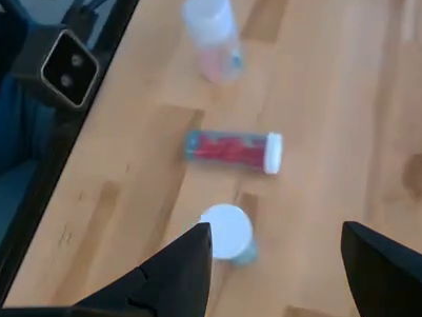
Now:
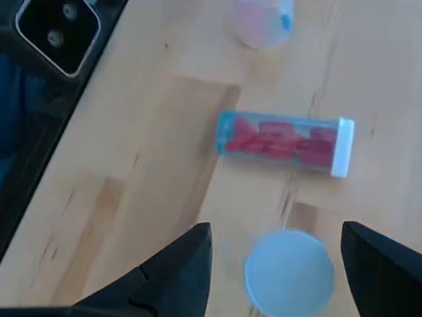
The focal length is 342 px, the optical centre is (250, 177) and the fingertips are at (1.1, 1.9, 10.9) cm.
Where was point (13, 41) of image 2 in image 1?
[38, 85]
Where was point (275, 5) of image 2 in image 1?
[228, 49]
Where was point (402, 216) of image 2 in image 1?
[317, 199]
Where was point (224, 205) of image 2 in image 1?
[193, 197]
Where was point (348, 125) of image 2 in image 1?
[276, 138]
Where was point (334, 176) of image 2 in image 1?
[267, 174]
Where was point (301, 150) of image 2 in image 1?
[245, 156]
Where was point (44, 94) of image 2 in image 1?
[55, 120]
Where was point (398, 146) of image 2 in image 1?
[315, 151]
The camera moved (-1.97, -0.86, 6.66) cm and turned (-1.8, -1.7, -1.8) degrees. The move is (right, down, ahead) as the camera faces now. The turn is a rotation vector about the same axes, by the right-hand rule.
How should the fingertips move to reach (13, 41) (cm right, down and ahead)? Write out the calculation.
In image 1: (38, 85)
Lens distortion: small
With the camera's turn undone = (38, 85) rotated by (1.8, 1.7, 1.8) degrees = (53, 69)
Shift in x = 53 − 13 = 40 px
Pixels from centre = 53 − 250 = -197 px
Depth = (focal length × move right − pixels from centre × move ahead) ÷ shift = (342 × (-1.97) − (-197) × 6.66) ÷ 40 = (-673.74 − (-1312.02)) ÷ 40 = 638.28 ÷ 40 = 16.0 cm
Right of the camera ≈ -11.3 cm
Down from the camera ≈ -6.4 cm
From the fingertips = (right, down, depth) − fingertips = (-11.3, -6.4, 16.0) − (1.1, 1.9, 10.9) = (-12.4, -8.3, 5.1) cm
Would the fingertips close on that exact spot? no
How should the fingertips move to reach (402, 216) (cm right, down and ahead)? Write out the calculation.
In image 1: (317, 199)
Lens distortion: small
With the camera's turn undone = (317, 199) rotated by (1.8, 1.7, 1.8) degrees = (327, 191)
Shift in x = 327 − 402 = -75 px
Pixels from centre = 327 − 250 = 77 px
Depth = (focal length × move right − pixels from centre × move ahead) ÷ shift = (342 × (-1.97) − 77 × 6.66) ÷ (-75) = (-673.74 − 512.82) ÷ (-75) = -1186.56 ÷ (-75) = 15.8 cm
Right of the camera = (x − centre x) × depth ÷ focal length = (402 − 250) × 15.8 ÷ 342 = 7.0 cm
Down from the camera = (y − centre y) × depth ÷ focal length = (216 − 177) × 15.8 ÷ 342 = 1.8 cm
From the fingertips = (right, down, depth) − fingertips = (7.0, 1.8, 15.8) − (1.1, 1.9, 10.9) = (5.9, -0.1, 4.9) cm
Would the fingertips close on that exact spot? no
